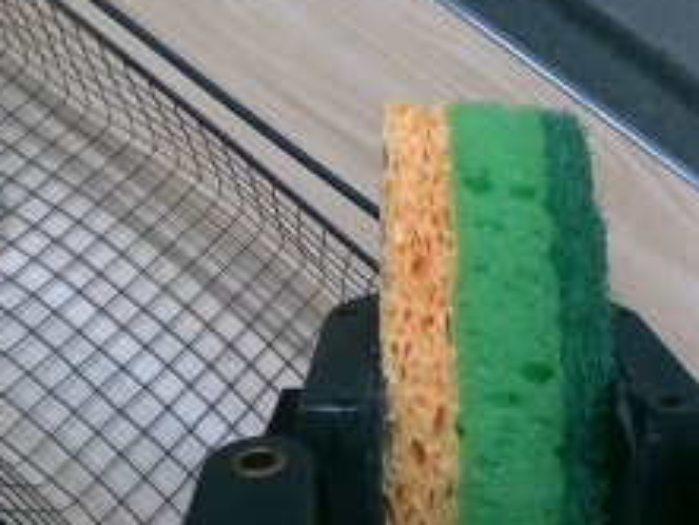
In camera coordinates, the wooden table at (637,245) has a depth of 367 mm.
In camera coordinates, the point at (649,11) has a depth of 1291 mm.
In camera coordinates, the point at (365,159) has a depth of 366 mm.
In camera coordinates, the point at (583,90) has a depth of 1175 mm.
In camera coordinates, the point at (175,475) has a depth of 285 mm.
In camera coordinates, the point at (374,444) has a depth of 76 mm.
